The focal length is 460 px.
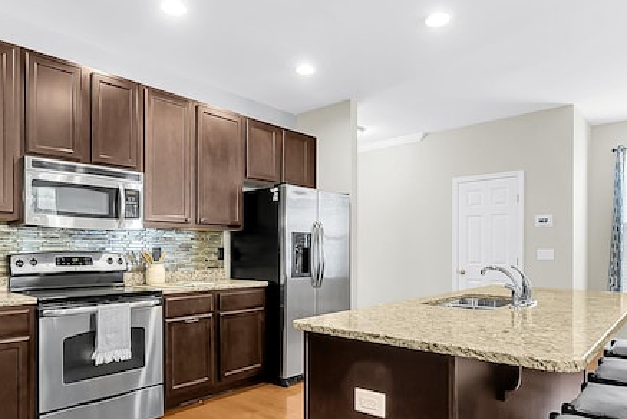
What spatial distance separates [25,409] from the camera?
2.46 meters

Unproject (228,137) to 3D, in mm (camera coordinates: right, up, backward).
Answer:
(-751, 630, -4107)

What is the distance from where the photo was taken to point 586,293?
10.0ft

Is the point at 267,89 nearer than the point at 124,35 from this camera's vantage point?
No

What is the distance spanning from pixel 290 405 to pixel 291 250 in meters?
1.29

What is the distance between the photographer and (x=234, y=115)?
4.16 meters

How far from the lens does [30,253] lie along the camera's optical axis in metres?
3.07

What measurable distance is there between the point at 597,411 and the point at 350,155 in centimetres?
333

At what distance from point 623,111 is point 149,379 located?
17.6 feet

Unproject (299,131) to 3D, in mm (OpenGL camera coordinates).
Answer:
(-157, 841, -5079)

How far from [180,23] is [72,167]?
3.91 feet

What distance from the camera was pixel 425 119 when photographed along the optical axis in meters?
5.45

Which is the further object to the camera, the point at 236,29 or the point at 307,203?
the point at 307,203

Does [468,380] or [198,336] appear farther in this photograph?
[198,336]

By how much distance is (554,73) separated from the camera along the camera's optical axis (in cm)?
403

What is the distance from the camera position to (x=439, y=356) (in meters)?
1.38

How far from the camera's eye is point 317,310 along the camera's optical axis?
4165mm

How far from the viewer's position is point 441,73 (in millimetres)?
4039

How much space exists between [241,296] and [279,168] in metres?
1.38

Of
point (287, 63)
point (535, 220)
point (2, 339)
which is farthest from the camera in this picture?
point (535, 220)

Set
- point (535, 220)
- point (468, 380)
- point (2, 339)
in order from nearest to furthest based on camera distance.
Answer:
point (468, 380) → point (2, 339) → point (535, 220)

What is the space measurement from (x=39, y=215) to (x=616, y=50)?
426 cm

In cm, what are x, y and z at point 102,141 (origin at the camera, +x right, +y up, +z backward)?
(-148, 47, -325)
